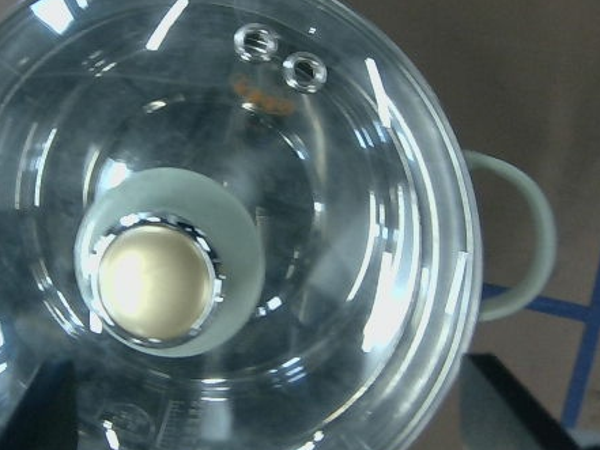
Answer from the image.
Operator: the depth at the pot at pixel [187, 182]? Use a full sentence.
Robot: The pot lies at roughly 9.0 inches from the camera.
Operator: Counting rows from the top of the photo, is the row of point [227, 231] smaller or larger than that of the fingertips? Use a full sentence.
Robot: The row number is smaller for point [227, 231].
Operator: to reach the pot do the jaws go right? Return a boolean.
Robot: false
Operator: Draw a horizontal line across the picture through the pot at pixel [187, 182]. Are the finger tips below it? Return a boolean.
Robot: True.
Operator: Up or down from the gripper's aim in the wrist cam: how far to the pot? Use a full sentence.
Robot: Measured in the wrist cam image, the pot's vertical distance from the end effector's aim line is 1.3 inches up.
